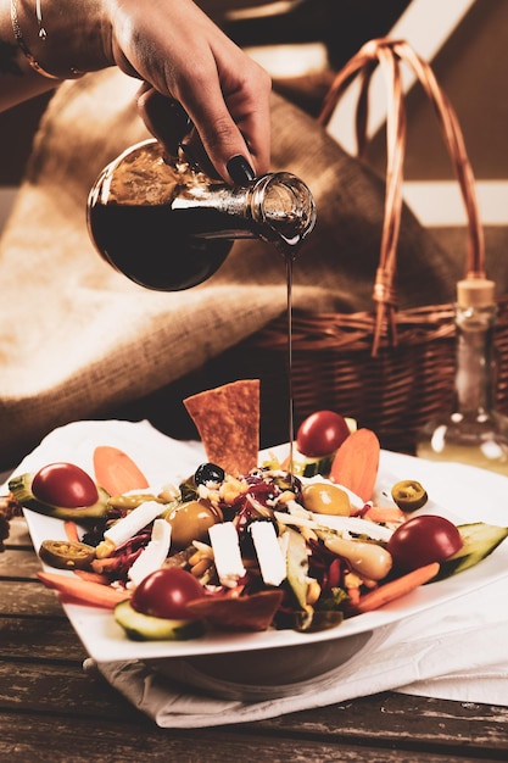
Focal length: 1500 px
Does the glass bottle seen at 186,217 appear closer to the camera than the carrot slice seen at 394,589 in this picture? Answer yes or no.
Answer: No
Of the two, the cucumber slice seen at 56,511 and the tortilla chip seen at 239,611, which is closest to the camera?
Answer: Pretty sure it's the tortilla chip.
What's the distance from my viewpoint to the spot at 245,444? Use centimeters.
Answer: Its depth is about 84.2 cm.
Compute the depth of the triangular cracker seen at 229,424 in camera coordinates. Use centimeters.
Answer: The camera is 83.5 cm from the triangular cracker seen at 229,424.
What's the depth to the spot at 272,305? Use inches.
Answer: Maybe 41.3 in.
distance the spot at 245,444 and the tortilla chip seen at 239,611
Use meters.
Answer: Roughly 0.238 m.
